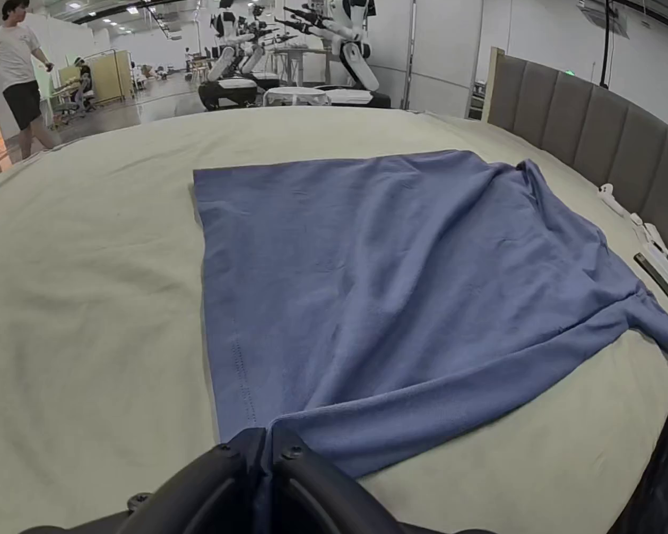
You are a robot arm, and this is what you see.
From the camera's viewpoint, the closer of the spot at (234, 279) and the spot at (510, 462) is the spot at (510, 462).
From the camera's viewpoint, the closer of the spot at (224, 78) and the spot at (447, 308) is the spot at (447, 308).
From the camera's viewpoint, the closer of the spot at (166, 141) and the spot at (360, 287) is the spot at (360, 287).
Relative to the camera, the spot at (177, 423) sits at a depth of 13.3 centimetres.
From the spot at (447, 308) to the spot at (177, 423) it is 20.0 centimetres.
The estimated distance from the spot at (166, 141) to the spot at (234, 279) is 51.7 centimetres.
